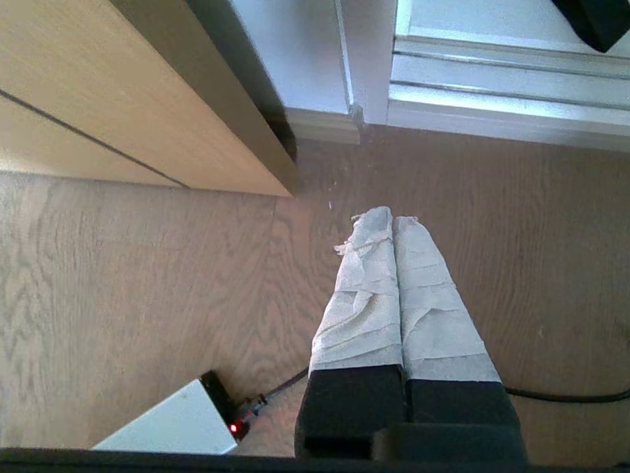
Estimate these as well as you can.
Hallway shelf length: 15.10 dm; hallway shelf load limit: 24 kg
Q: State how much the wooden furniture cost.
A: Can't tell from the photo.
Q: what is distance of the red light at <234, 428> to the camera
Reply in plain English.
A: Depth: 547 mm.
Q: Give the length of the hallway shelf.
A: The hallway shelf is 15.10 dm long.
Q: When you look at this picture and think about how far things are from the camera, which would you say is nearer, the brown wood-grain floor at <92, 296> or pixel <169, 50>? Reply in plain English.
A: Pretty sure it's pixel <169, 50>.
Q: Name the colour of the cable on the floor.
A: The cable is black.
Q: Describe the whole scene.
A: A gripper with two black jaws, their tips wrapped in pale tape, points down at a wood-grain floor. A light wooden piece of furniture stands at the upper left, near a pale wall and a white frame. At the bottom left is a white box-like device with a glowing light, and a dark cable runs across the floor.
